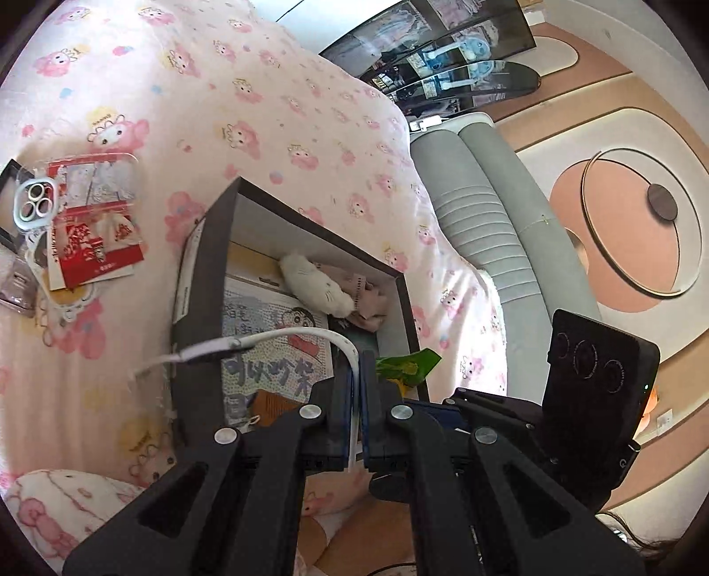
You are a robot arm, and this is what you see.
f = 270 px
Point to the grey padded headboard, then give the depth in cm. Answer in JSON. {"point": [479, 200], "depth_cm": 98}
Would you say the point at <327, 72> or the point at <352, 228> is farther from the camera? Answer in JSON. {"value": "point at <327, 72>"}
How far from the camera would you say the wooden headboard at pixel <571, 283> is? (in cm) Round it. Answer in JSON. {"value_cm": null}
